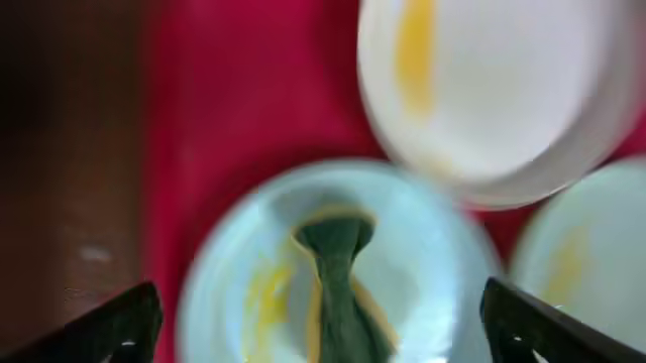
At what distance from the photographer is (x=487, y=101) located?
0.211 metres

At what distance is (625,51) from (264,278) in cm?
26.5

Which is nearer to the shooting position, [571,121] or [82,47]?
[82,47]

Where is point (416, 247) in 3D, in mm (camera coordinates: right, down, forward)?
(58, 41, 204)

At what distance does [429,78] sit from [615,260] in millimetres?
186

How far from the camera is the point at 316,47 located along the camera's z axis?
0.202 m

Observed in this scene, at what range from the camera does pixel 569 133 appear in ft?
0.703

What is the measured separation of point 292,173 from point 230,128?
48mm

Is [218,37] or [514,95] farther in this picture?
[514,95]

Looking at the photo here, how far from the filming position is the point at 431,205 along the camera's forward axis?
192 millimetres

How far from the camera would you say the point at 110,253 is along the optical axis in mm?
186

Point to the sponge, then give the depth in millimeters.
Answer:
[323,333], 173 millimeters

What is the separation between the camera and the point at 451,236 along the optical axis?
0.655 feet

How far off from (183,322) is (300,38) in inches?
6.93

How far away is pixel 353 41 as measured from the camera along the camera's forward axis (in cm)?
20.5

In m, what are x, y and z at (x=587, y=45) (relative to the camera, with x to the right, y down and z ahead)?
(0.172, -0.089, 0.212)

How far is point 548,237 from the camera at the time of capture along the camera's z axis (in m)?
0.216
